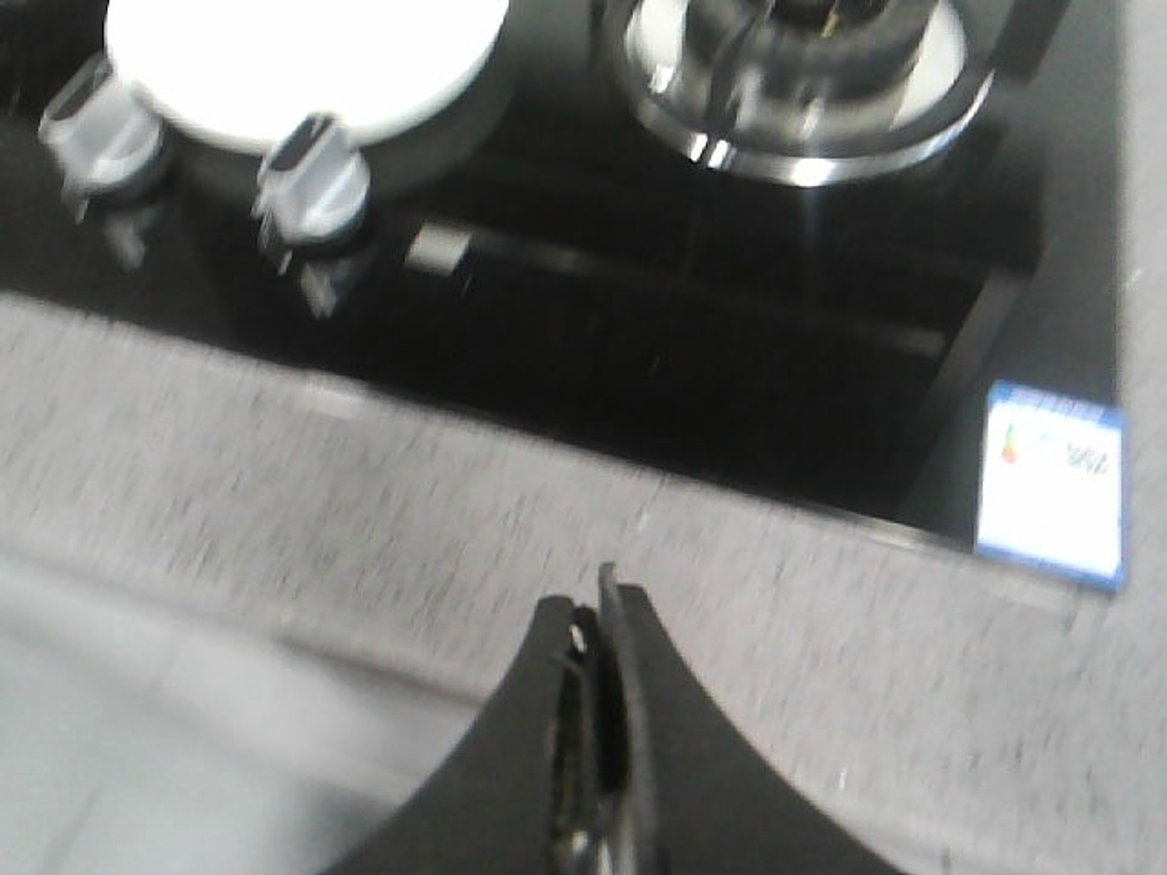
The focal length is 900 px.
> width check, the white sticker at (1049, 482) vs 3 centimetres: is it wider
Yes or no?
yes
